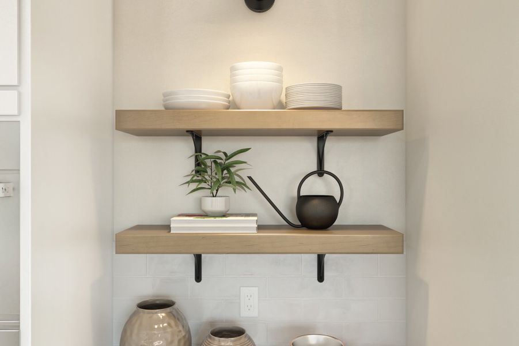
Which one's longer overall, the upper wooden shelf @ column 258, row 123 or the black watering can @ column 311, row 205? Answer: The upper wooden shelf is bigger.
What size is the white plate @ column 195, row 105 along its longest edge? Answer: Roughly 0.24 metres at its longest.
Any idea how far the white plate @ column 195, row 105 is from the white book @ column 215, row 219? Answer: Around 0.41 metres.
what length is the white book @ column 215, row 219 Answer: Roughly 0.30 metres at its longest.
